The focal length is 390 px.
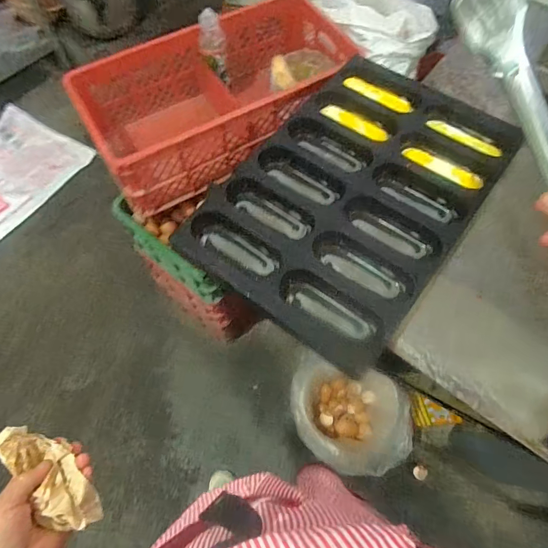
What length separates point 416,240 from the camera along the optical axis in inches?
27.79

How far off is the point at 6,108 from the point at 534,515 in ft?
8.943

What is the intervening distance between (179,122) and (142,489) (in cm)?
115.1

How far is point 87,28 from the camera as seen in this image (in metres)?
1.821

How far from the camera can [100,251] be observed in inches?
62.40

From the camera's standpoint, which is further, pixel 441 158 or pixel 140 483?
pixel 140 483

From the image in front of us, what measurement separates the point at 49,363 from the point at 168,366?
1.414 ft

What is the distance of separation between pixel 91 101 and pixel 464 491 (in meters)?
1.542

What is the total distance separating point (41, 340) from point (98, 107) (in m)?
0.899

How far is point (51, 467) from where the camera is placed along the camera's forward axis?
0.389 metres

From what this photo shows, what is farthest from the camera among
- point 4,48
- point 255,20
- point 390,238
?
point 4,48

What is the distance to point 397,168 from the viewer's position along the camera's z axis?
0.763 metres

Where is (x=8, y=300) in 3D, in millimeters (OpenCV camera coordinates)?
(-1036, 106, 1520)

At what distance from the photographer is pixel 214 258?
0.723m

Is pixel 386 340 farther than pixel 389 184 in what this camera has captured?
No

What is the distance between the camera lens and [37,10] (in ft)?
6.547

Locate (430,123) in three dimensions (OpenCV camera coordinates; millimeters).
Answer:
(323, -308, 822)

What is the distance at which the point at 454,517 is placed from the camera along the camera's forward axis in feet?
3.853

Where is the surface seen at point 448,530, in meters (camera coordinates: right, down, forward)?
(0.551, 0.811, 1.173)

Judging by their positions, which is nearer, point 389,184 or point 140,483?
point 389,184

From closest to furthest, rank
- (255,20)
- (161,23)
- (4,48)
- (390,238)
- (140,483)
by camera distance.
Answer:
1. (390,238)
2. (255,20)
3. (140,483)
4. (4,48)
5. (161,23)

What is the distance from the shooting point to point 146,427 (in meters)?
1.294

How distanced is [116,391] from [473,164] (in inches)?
49.26
